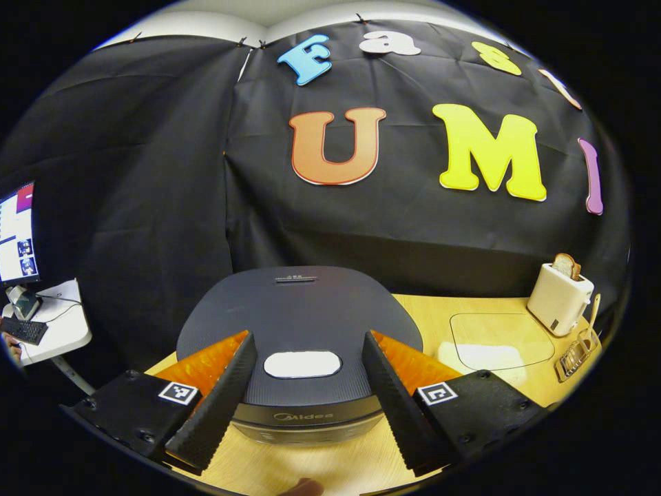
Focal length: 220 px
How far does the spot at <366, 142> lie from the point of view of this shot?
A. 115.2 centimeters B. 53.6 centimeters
B.
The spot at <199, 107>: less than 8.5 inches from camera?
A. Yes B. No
B.
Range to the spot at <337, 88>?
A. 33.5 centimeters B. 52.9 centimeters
B.
